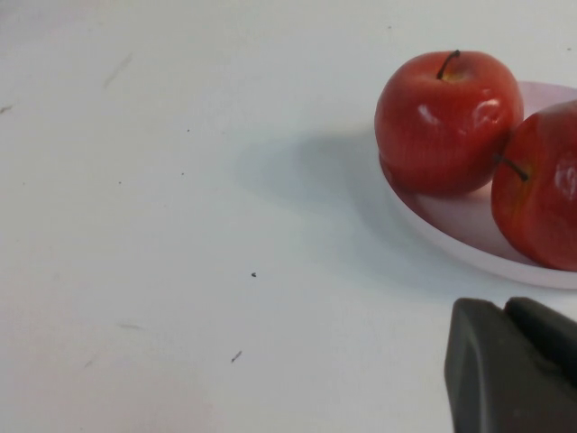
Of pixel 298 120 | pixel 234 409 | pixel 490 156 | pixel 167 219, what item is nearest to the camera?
pixel 234 409

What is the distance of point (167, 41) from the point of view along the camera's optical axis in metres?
0.52

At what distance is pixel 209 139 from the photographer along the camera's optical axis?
0.40 metres

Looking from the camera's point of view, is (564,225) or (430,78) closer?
(564,225)

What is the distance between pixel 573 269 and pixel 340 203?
13.1 cm

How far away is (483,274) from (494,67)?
110 mm

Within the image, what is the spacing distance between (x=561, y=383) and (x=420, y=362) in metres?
0.18

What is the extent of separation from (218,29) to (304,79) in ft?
0.44

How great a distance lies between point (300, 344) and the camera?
0.850 feet

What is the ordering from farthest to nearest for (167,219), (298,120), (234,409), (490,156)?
1. (298,120)
2. (167,219)
3. (490,156)
4. (234,409)

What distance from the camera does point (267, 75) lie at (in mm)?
464

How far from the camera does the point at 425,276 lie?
287 mm

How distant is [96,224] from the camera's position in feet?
1.09

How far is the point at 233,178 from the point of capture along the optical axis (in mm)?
360

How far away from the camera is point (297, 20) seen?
0.55m

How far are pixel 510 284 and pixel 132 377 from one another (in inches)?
7.53

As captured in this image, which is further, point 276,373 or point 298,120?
point 298,120

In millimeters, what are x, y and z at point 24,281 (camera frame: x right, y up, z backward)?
(-141, -29, -299)

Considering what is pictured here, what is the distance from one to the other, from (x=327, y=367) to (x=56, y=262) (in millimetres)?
165

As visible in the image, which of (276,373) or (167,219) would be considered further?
(167,219)

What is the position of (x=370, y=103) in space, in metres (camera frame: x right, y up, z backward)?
(0.065, 0.097, -0.422)

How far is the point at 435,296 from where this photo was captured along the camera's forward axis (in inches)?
10.91

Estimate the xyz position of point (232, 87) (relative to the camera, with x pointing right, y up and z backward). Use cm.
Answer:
(-4.4, 11.6, -45.0)
